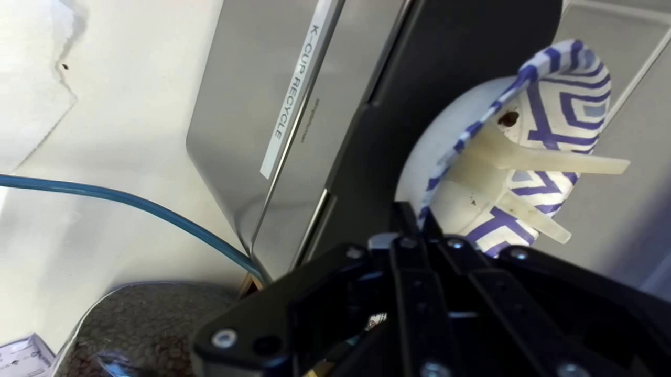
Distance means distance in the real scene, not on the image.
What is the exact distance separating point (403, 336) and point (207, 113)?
29.3cm

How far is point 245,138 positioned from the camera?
0.880 feet

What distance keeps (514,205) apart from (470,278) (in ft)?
0.448

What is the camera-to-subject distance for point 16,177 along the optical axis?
0.264m

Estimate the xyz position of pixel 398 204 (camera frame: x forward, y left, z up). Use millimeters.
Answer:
(165, -26, -6)

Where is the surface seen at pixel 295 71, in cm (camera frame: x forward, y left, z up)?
(22.4, 2.4, 6.9)

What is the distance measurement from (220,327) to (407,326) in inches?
1.67

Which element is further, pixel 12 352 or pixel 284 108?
pixel 12 352

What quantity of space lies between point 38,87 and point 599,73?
14.04 inches

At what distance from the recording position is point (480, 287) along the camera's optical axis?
97 millimetres

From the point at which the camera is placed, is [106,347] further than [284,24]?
Yes

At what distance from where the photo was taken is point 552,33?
0.217 meters

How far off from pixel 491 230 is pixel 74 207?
0.345m

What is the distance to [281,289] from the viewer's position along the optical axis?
10.3cm

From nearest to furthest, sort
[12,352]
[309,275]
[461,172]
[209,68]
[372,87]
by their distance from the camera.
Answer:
1. [309,275]
2. [372,87]
3. [461,172]
4. [209,68]
5. [12,352]

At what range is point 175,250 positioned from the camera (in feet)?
1.384

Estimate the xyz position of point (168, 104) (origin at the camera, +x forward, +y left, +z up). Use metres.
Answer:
(0.341, 0.150, 0.076)

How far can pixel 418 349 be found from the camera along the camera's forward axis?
74mm

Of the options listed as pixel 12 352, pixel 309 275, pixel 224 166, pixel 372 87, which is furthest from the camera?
pixel 12 352

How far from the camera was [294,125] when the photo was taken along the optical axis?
0.725ft

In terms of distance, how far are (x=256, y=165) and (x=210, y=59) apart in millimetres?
133

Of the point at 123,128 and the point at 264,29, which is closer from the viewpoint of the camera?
the point at 264,29

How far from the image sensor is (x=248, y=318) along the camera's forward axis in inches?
3.61
